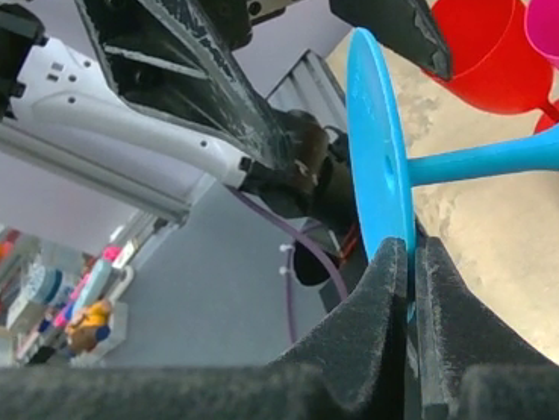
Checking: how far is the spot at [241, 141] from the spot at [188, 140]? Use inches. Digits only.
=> 15.0
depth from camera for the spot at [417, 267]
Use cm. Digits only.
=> 12.2
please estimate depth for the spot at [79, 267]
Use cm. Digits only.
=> 127.7
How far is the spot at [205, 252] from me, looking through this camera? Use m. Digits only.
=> 0.902
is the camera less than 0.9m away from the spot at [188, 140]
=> Yes.
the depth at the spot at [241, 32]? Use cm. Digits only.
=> 27.3
